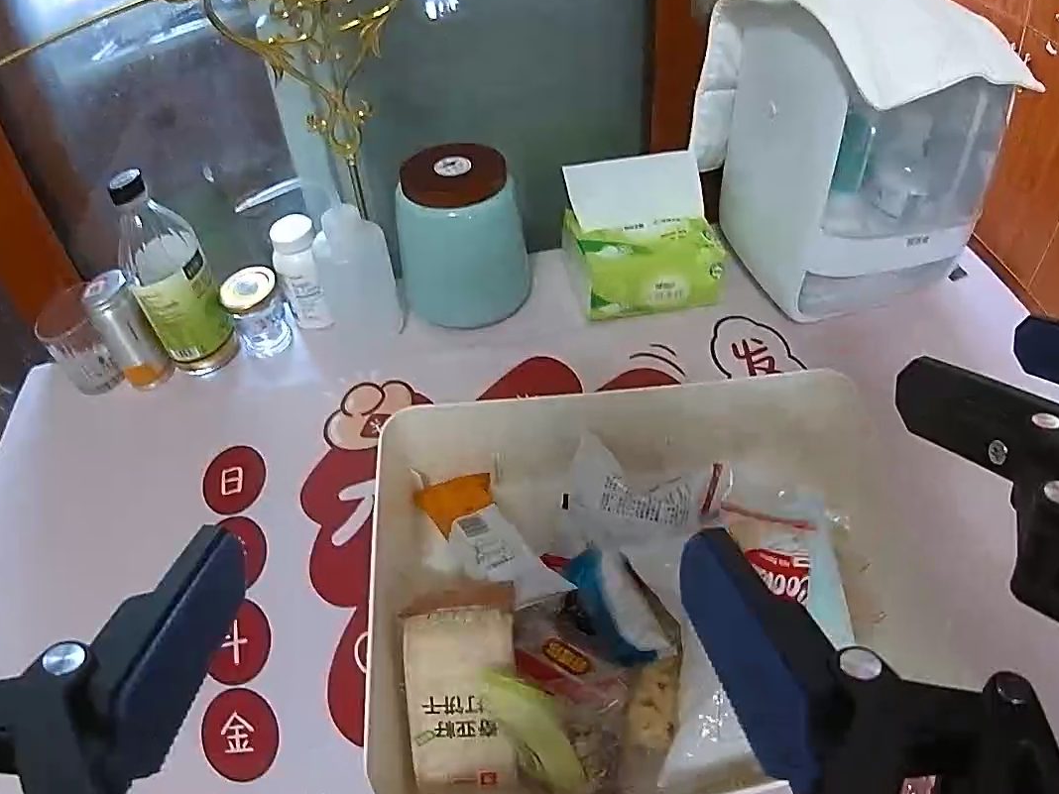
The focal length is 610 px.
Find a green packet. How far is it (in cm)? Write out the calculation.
Pixel: (665, 266)
Opposite edges: (639, 315), (645, 223)
Size in pixels = sqrt((645 - 639)^2 + (315 - 223)^2) = 92 px
True size ≈ 7.9 cm
Depth = focal length * true size / size in pixels = 610 * 7.9 / 92 = 52.4 cm
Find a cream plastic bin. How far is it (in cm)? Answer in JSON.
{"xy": [803, 431], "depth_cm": 38.2}
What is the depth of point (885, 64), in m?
0.295
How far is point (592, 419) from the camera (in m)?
0.373
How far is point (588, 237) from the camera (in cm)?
49.6
